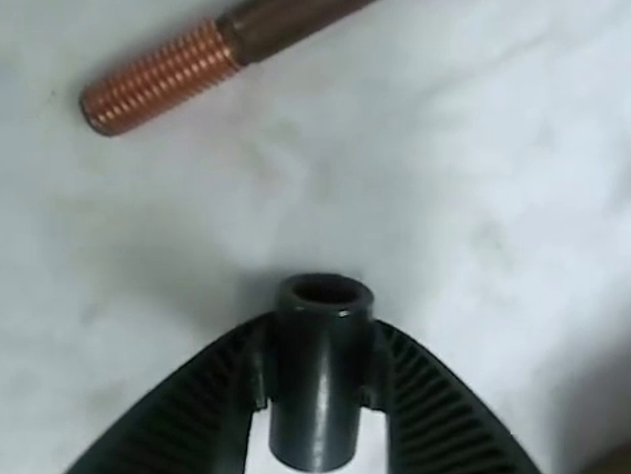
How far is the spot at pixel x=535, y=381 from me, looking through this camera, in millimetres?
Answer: 127 millimetres from the camera.
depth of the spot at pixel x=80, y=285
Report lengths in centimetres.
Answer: 11.7 centimetres, roughly.
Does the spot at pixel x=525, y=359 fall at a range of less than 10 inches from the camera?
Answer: yep
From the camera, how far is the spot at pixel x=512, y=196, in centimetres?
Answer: It's about 11.4 centimetres away.
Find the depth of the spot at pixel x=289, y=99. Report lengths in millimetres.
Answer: I'd say 107 millimetres.
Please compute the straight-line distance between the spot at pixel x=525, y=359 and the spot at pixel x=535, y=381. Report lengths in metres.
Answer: approx 0.006 metres
